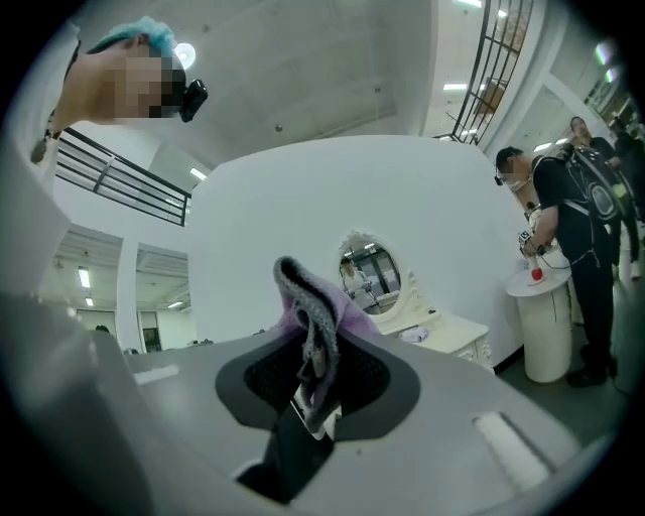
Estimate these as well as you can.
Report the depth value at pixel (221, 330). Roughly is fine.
It's 5 ft away.
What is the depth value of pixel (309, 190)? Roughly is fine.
Depth: 5 ft.
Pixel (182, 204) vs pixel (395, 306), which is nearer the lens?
Pixel (395, 306), by the look of it.
